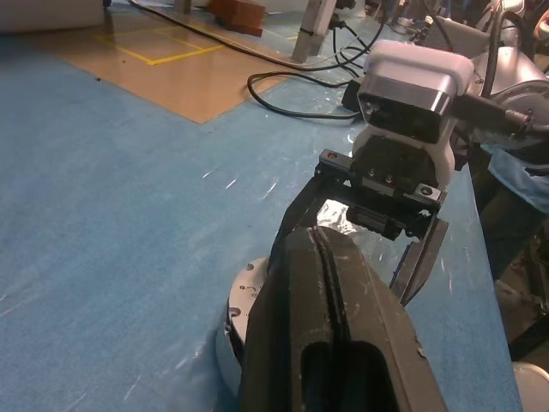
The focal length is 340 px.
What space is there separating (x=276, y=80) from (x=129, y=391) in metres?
0.539

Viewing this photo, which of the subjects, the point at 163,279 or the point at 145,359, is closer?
the point at 145,359

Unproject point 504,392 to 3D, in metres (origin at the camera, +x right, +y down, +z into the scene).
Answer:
(0.153, 0.123, 0.222)

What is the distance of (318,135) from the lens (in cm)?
46.1

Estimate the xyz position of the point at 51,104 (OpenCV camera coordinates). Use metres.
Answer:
(-0.234, -0.109, 0.348)

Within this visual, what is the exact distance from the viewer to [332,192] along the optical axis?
20.7 cm

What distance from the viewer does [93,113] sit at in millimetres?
355

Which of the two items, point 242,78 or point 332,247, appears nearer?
point 332,247

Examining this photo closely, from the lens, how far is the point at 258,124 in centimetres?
43.6

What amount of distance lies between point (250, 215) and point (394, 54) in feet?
0.597

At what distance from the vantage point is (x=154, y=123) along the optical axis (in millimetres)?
372

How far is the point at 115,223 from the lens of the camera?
9.71 inches

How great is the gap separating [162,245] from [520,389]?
270 mm

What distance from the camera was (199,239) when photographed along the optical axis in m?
0.256

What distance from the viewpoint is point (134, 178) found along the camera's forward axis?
0.957 feet

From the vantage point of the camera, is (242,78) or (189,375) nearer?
(189,375)

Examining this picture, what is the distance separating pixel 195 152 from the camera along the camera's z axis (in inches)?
13.69

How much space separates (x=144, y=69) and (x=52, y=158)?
0.247m

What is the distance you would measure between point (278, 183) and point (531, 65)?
22.2cm

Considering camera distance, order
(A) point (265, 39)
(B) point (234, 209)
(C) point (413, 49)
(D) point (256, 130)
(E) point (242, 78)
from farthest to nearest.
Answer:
(A) point (265, 39)
(E) point (242, 78)
(D) point (256, 130)
(B) point (234, 209)
(C) point (413, 49)

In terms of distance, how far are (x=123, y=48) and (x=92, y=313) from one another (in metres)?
0.472

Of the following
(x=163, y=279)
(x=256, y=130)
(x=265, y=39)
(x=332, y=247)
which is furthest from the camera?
(x=265, y=39)

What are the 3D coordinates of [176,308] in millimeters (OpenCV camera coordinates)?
(-61, 62, 207)
